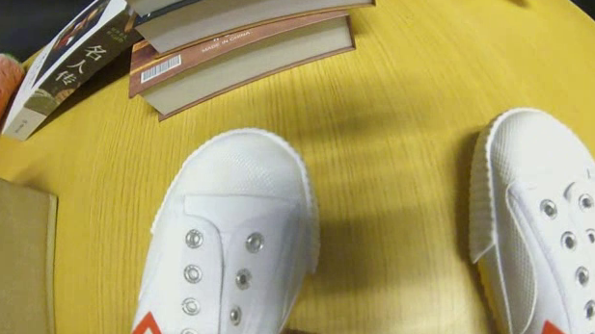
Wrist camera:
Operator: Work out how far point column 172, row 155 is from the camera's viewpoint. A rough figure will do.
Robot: 23 cm
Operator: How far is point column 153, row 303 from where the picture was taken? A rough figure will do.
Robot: 13 cm
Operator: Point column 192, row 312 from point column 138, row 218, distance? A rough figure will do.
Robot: 11 cm
